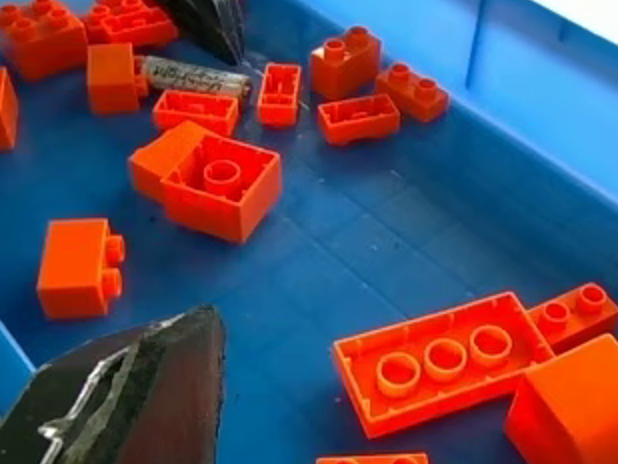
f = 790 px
The camera is separated from the point at 347,139 by 31.0 centimeters.
Judging by eye, the point at 441,317 is 23.4 centimeters from the camera.
The photo places the point at 499,5 at a depth of 30.0 centimeters.
